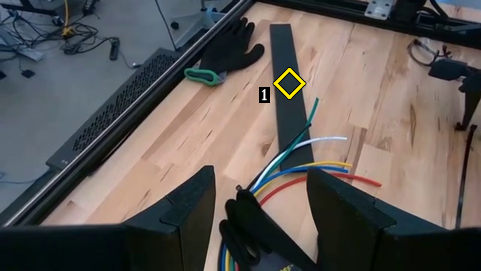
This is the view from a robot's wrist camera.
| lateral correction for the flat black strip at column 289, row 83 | right |
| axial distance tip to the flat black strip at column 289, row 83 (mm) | 386 |
